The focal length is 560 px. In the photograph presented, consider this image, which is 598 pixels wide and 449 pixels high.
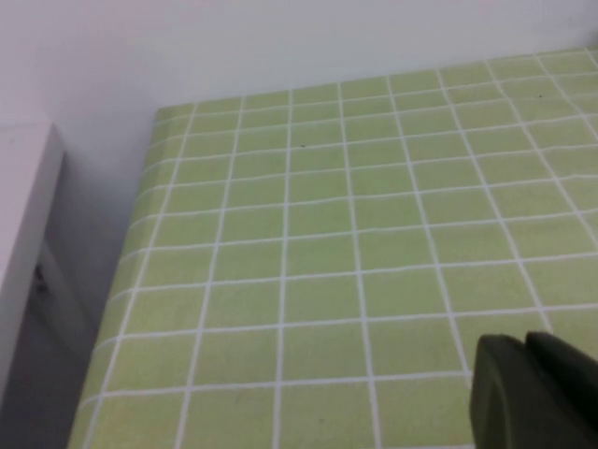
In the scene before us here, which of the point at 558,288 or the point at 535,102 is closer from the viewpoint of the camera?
the point at 558,288

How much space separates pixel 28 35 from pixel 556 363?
0.57 m

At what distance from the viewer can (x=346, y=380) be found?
300 millimetres

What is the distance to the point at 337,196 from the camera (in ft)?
1.40

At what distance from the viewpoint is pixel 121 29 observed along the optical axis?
0.54 m

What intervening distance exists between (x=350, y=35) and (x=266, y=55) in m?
0.09

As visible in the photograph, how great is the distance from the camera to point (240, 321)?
0.34 metres

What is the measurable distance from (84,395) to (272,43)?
375 millimetres

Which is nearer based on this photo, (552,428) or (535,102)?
(552,428)

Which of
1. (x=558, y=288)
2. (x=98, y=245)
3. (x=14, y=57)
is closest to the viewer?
(x=558, y=288)

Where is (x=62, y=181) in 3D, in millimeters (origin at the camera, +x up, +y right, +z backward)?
(57, -266, -648)

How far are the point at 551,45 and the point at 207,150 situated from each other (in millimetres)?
361

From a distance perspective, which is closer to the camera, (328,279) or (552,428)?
(552,428)

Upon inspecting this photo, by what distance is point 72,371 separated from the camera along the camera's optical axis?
0.73 meters

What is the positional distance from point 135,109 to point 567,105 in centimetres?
41.5

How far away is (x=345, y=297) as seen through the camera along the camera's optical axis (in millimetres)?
345

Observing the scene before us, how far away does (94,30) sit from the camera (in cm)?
53.5

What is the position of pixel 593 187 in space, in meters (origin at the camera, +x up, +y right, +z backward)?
(0.031, 0.209, -0.398)

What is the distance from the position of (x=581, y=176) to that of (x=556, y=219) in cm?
5.7

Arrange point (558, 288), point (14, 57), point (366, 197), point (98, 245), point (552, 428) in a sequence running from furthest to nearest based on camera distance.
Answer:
1. point (98, 245)
2. point (14, 57)
3. point (366, 197)
4. point (558, 288)
5. point (552, 428)

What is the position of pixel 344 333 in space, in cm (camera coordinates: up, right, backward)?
(-5.8, 2.8, -32.4)

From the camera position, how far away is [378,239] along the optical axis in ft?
1.25

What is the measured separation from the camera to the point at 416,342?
1.026ft
